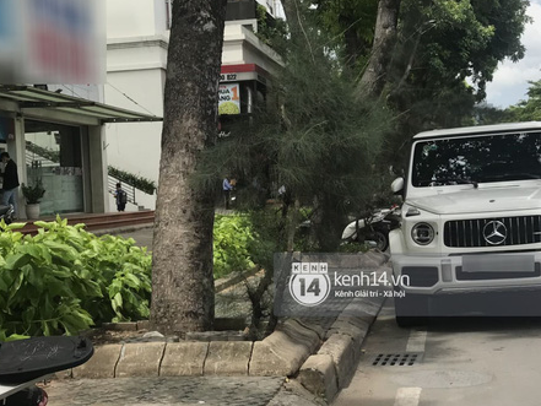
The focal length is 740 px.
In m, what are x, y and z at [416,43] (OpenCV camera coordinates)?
(3.28, -3.58, 16.49)

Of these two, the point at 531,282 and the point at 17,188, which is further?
the point at 17,188

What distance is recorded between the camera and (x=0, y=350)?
6.10ft

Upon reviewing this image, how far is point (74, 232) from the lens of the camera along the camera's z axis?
263 inches

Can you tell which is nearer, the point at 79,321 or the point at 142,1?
the point at 79,321

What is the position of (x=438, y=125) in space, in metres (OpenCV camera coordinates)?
(5.03, -2.31, 22.04)

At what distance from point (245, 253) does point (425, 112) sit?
14500mm

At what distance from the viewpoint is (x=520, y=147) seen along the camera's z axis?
25.8ft

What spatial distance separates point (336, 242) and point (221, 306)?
1.53 m

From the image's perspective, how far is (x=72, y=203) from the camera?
23.6 meters

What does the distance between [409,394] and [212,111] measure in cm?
267

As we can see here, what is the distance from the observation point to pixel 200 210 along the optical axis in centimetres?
585

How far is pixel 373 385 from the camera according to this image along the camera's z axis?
5.26 metres

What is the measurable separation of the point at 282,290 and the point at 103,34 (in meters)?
3.64

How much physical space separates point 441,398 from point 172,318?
214 cm

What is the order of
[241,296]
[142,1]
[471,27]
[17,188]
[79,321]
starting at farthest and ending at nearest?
[142,1] → [471,27] → [17,188] → [241,296] → [79,321]

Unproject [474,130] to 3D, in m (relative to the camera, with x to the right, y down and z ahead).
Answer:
(2.22, -0.79, 8.01)

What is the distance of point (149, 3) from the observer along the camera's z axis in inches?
1172

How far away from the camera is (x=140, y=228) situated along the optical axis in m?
20.9

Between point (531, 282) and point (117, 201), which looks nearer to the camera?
point (531, 282)

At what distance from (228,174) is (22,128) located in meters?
15.5

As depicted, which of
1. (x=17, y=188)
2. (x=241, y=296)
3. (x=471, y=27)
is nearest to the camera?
(x=241, y=296)

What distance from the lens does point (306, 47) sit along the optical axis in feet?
19.4
